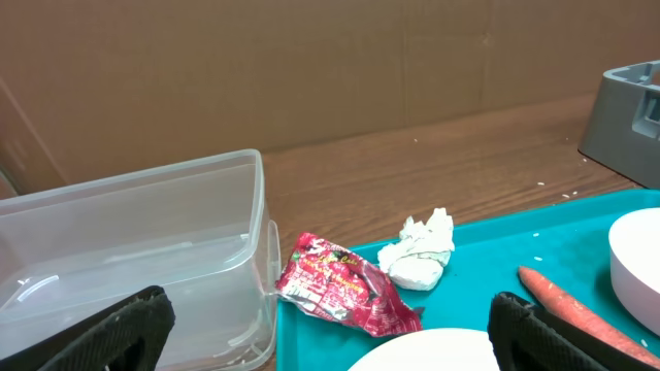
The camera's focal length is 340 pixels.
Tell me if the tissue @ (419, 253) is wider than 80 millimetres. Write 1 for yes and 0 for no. 0
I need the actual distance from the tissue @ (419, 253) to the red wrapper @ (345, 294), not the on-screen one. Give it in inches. 3 inches
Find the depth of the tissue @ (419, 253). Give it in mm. 290 millimetres
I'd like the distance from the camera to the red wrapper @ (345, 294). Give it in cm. 28 centimetres
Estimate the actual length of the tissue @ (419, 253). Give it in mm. 79 millimetres
